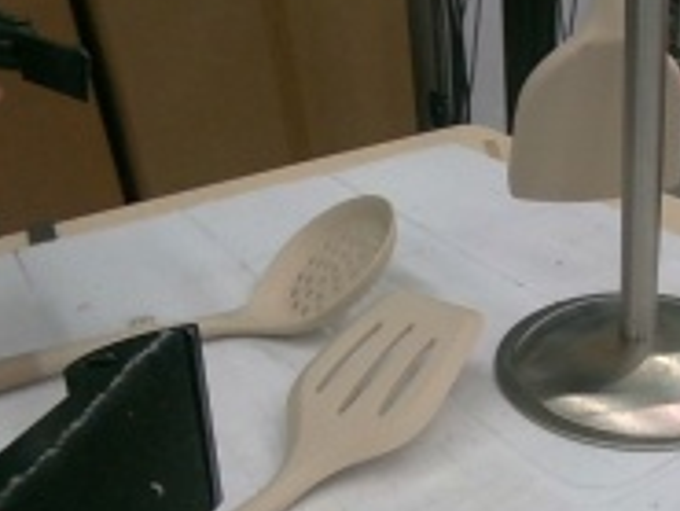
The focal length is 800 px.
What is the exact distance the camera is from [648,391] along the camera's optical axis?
365 mm

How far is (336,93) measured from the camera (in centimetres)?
212.2

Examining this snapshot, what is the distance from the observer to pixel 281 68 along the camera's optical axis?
6.713 feet

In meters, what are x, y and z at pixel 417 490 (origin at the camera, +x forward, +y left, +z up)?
(0.338, -0.033, -0.101)

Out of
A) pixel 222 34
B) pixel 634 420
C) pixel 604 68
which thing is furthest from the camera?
pixel 222 34

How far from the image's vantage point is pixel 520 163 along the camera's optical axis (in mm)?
415

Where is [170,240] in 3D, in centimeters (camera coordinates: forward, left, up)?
(63.2, 12.1, 1.0)

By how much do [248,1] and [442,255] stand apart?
1553 mm

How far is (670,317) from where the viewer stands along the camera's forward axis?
1.379 ft

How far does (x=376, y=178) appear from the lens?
707 millimetres

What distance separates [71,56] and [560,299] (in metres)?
0.286

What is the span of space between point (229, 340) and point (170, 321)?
0.048 metres

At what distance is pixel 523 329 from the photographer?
1.447 ft

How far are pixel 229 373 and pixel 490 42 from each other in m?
1.412

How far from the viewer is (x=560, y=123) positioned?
0.398 m

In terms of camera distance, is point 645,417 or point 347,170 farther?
point 347,170

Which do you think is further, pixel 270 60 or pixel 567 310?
pixel 270 60

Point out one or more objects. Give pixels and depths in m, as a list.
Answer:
- stand [641,123]: 0.341 m
